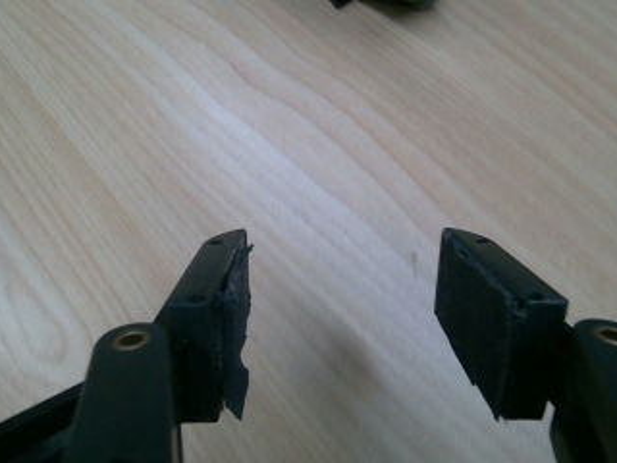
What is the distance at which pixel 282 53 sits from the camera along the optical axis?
183 millimetres

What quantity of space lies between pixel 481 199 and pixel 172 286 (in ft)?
0.39

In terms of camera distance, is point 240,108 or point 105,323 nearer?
point 105,323

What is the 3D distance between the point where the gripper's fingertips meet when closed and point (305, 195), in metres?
0.05

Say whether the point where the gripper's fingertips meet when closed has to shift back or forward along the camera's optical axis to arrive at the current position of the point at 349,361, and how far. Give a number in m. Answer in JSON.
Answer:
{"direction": "forward", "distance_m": 0.020}

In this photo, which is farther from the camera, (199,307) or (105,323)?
(105,323)

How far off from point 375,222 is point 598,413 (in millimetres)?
103

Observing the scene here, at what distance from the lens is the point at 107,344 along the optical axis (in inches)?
2.50

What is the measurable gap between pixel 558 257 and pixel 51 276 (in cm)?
17.7

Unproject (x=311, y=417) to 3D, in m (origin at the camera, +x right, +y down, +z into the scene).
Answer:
(0.001, 0.056, 0.125)

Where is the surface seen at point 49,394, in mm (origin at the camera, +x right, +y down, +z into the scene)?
(-75, 47, 120)

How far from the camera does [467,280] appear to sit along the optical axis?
0.279 feet

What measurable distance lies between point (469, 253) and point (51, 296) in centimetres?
12.4

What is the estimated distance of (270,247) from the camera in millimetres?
146

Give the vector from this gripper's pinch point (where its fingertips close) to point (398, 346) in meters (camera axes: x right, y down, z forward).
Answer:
(0.021, 0.031, 0.024)

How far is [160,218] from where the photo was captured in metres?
0.15

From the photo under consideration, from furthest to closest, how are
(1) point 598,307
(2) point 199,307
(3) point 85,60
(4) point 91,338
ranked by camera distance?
(3) point 85,60 → (1) point 598,307 → (4) point 91,338 → (2) point 199,307

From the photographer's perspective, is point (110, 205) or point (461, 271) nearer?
point (461, 271)

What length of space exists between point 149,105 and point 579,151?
180mm

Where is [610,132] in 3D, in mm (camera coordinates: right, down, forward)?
(134, -44, 184)

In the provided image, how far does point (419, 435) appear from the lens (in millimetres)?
126

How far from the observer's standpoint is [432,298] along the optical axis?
14.5 cm

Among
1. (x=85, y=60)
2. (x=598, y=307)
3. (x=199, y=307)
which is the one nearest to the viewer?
(x=199, y=307)

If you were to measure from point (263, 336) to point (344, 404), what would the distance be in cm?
3.2

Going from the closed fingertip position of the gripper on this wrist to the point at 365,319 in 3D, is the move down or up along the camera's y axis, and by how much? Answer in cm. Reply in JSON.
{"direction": "down", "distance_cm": 2.3}

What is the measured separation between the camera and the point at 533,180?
0.17 metres

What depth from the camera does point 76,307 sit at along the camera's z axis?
0.429ft
